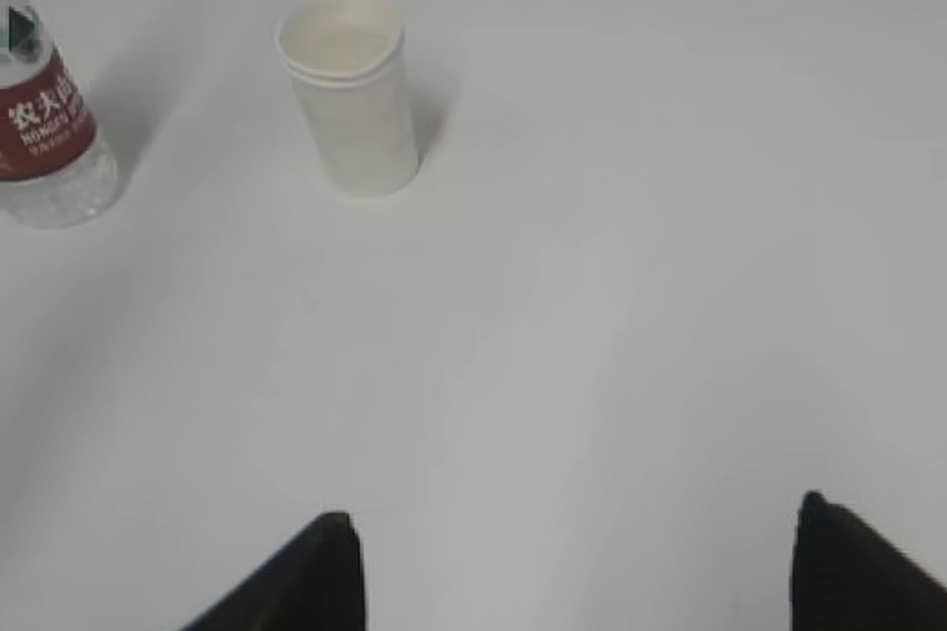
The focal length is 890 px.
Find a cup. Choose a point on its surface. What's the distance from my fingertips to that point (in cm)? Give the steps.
Where the fingertips would meet: at (577, 567), depth ≈ 12.1 cm
Cup: at (349, 99), depth ≈ 47.0 cm
Forward = object depth - fingertip depth = 47.0 - 12.1 = 34.9 cm
Right of the fingertips ≈ -12.2 cm
Down from the fingertips ≈ -17.3 cm
Straight-line distance = √(forward² + right² + down²) = √(34.9² + (-12.2)² + (-17.3)²) = 40.8 cm
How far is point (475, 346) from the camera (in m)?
0.46
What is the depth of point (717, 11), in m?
0.66
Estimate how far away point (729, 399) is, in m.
0.44
